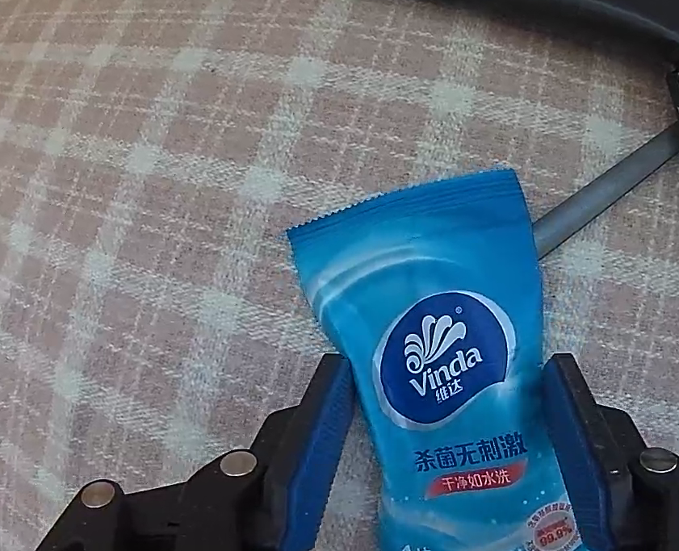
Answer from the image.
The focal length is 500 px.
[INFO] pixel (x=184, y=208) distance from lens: 5.7 in
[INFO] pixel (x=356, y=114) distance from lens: 5.5 in
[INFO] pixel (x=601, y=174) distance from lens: 4.8 in
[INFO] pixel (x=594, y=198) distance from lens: 4.7 in
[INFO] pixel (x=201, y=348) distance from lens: 5.3 in
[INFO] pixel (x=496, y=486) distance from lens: 4.1 in
